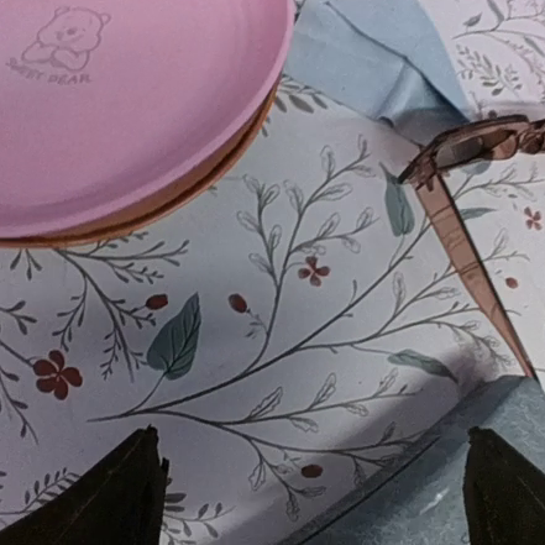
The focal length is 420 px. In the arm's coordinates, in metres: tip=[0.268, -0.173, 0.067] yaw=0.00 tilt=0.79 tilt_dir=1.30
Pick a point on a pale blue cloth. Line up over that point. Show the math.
Pale blue cloth: at (367, 45)
Spot straight below the gripper: (273, 427)
Gap right in the picture ≈ 0.040 m
Gap up in the picture ≈ 0.178 m
Picture right, in the arm's axes = (cos(yaw), sin(yaw)) = (cos(0.00), sin(0.00)) = (1.000, 0.000)
Picture up, in the arm's axes = (-sin(yaw), cos(yaw)) = (0.000, 1.000)
Move = gap right × picture right + gap up × picture up = 0.040 × (1.000, 0.000) + 0.178 × (0.000, 1.000) = (0.040, 0.178) m
New position = tip + move = (0.268, -0.173) + (0.040, 0.178) = (0.308, 0.005) m
Distance to move = √(0.040² + 0.178²) = 0.182 m
Lined up to begin with (within 0.02 m)? 0.182 ≥ 0.02, so no
